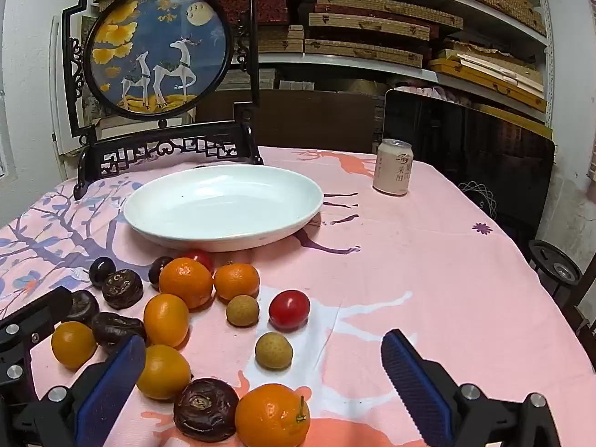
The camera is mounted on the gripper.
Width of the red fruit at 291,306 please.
Roughly 3.1cm.
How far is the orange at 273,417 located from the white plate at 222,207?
Roughly 30.5cm.
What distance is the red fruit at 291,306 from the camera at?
Roughly 20.5cm.
